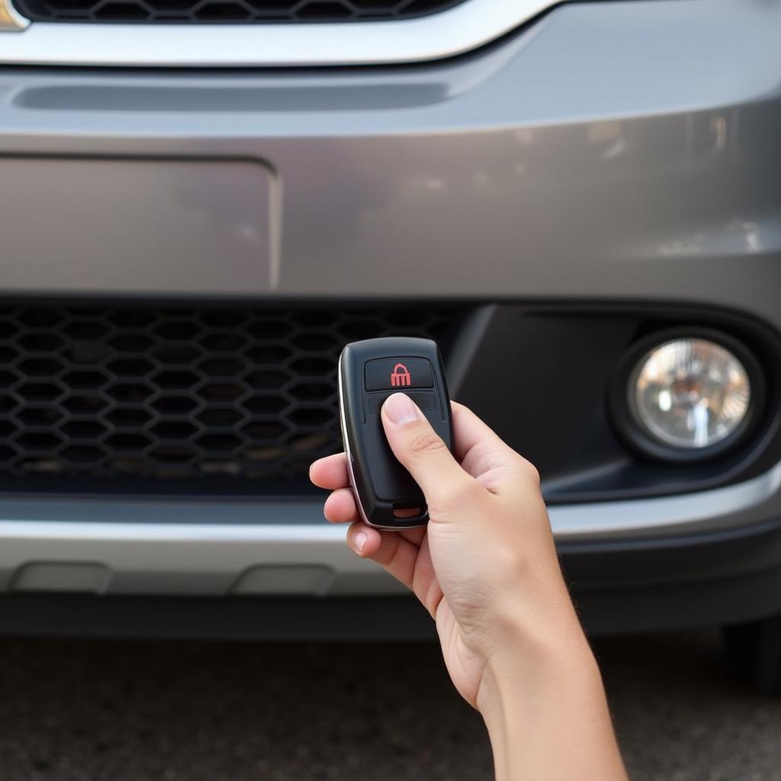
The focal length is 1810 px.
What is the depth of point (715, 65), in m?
0.825
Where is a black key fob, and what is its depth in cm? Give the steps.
Pixel: (368, 433)
Edges: (384, 527), (392, 338)
Size in the image = sqrt((392 - 384)^2 + (527 - 338)^2) = 189 px
True size ≈ 7.3 cm
Depth = focal length * true size / size in the image = 1810 * 7.3 / 189 = 69.9 cm
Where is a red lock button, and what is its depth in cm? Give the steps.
Pixel: (398, 374)
Edges: (365, 375), (432, 372)
Size in the image = sqrt((432 - 365)^2 + (375 - 372)^2) = 67 px
True size ≈ 2.6 cm
Depth = focal length * true size / size in the image = 1810 * 2.6 / 67 = 70.2 cm
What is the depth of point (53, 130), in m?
0.814
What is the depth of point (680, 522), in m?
0.860
